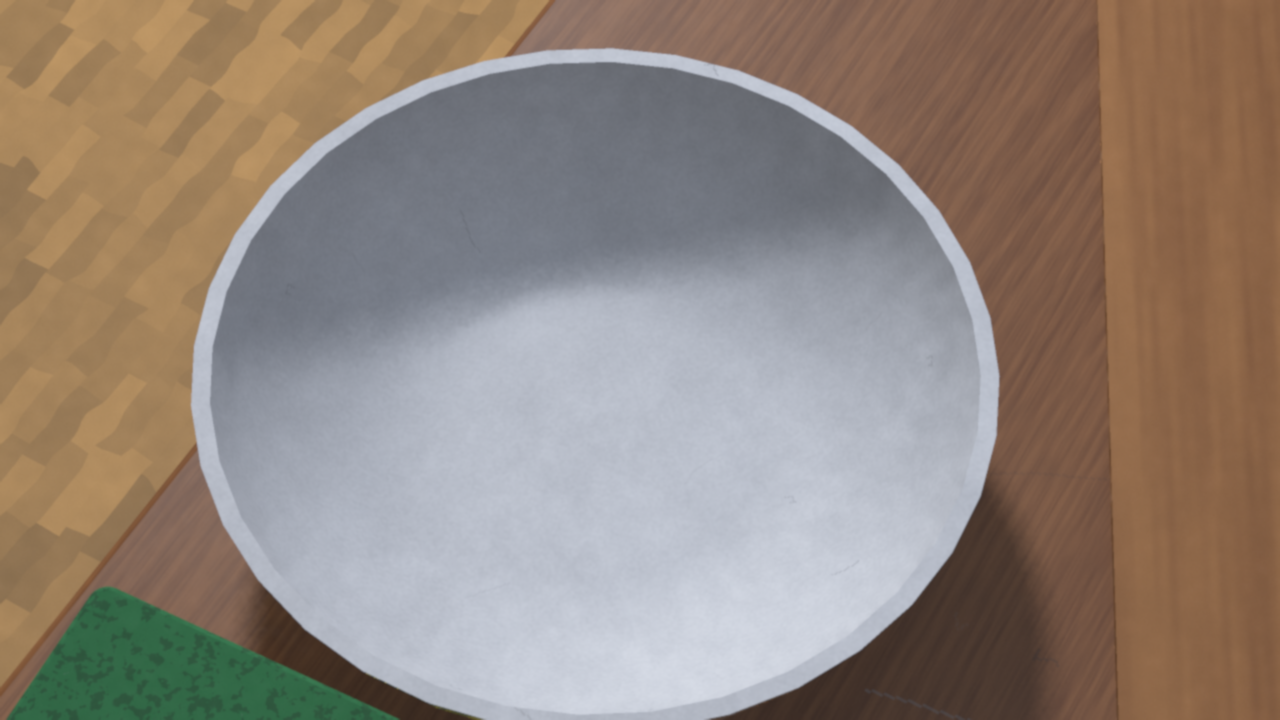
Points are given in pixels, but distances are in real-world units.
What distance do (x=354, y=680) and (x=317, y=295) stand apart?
0.068 metres

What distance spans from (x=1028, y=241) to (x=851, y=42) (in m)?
0.056

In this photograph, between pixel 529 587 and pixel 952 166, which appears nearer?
pixel 529 587

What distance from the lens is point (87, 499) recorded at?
129.5 cm

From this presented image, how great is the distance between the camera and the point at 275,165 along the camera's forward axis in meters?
1.414

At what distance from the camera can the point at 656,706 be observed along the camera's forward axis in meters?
0.385

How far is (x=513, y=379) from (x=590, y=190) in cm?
3.8

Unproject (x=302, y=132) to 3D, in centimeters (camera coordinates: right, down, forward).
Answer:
(-19.4, -13.1, 142.7)

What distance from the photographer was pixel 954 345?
1.360ft

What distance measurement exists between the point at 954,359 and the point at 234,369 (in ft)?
0.392

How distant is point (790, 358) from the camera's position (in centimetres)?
43.6

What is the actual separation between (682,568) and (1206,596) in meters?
0.088

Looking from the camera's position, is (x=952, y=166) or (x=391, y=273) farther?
(x=952, y=166)

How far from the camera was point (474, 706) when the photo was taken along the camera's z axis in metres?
0.371

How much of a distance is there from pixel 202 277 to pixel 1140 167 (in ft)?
3.171

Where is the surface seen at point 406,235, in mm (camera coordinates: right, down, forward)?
(-41, -22, 439)

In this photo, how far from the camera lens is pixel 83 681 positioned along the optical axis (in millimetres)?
369

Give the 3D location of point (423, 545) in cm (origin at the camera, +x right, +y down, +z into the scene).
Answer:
(-3.6, 3.1, 41.7)

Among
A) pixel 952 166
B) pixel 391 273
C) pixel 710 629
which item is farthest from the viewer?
pixel 952 166

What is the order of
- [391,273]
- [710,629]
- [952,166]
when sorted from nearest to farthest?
[710,629]
[391,273]
[952,166]

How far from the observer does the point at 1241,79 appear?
18.78 inches

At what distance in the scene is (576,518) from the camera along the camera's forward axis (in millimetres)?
420
